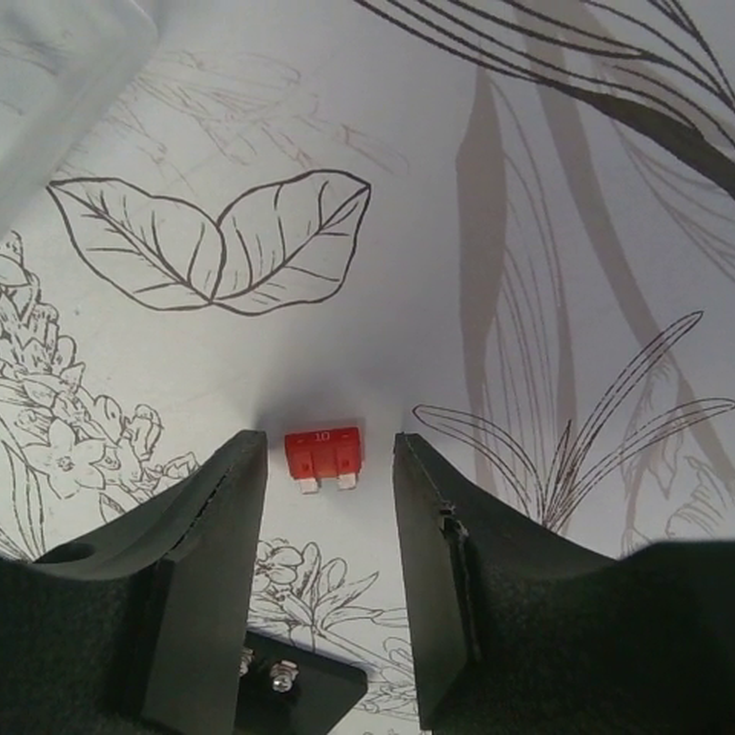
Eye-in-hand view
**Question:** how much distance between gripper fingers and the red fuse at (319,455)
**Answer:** 0.5 cm

